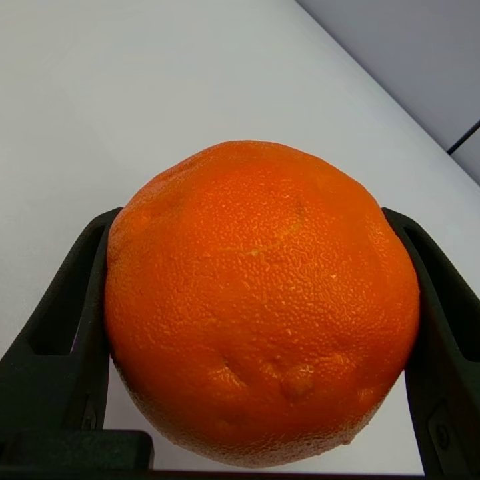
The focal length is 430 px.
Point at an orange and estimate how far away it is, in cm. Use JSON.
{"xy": [263, 287], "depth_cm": 7.4}
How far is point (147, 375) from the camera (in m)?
0.08
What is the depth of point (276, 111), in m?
0.27
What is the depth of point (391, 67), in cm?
30.2
